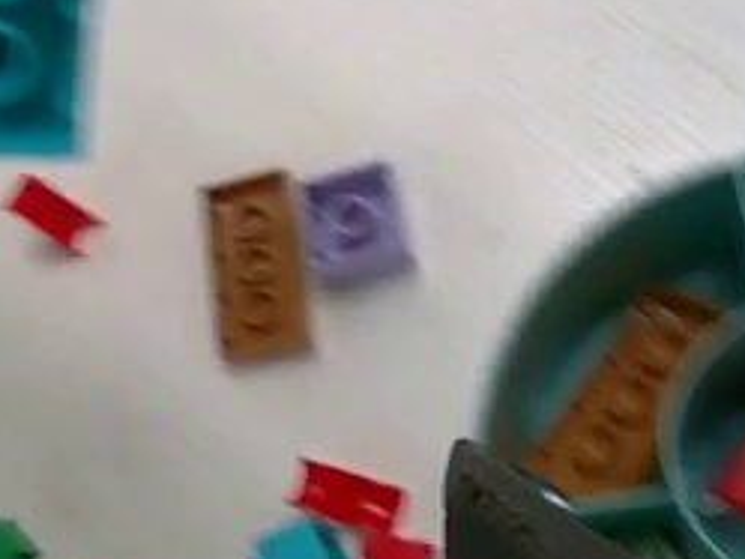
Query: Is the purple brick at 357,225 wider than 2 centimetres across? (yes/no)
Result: Yes.
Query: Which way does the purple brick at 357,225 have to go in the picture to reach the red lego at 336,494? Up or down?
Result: down
